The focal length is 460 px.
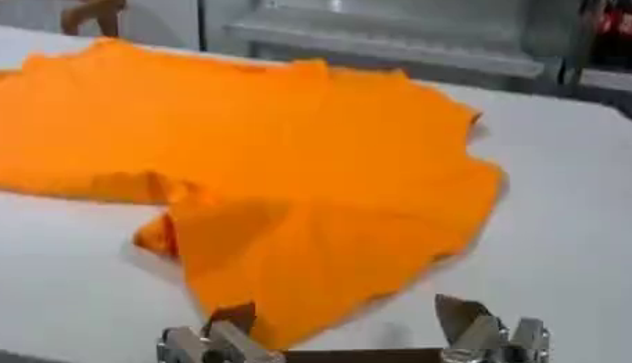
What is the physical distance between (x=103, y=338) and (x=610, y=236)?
1.143 ft

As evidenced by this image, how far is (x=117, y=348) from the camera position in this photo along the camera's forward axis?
0.21 meters

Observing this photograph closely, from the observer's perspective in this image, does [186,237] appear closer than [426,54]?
Yes

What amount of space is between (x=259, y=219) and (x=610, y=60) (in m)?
1.28

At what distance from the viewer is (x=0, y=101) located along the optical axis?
0.48 m

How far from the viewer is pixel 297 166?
39.6 centimetres

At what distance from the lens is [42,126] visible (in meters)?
0.43

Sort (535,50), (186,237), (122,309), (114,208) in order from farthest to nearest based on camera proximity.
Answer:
(535,50)
(114,208)
(186,237)
(122,309)

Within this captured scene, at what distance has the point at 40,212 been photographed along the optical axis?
0.31 metres

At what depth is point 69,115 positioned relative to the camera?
46.0cm

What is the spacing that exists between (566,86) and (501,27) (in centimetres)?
47.0

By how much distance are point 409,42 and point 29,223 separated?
1212 mm

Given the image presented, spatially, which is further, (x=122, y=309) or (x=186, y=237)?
(x=186, y=237)

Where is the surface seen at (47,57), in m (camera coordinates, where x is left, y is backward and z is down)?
(0.347, -0.620, -0.159)

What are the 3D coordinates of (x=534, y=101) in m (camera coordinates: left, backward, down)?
(-0.315, -0.654, -0.114)

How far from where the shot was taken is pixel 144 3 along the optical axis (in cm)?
196.7

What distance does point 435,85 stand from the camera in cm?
69.4

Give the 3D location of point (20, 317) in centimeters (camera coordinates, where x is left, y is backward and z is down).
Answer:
(14.5, -22.6, 6.7)

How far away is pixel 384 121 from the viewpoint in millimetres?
515

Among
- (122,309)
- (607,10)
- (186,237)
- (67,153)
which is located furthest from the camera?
(607,10)

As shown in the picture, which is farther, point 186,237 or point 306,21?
point 306,21

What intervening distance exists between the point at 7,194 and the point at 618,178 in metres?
0.53

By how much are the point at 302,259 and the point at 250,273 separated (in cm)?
3.2
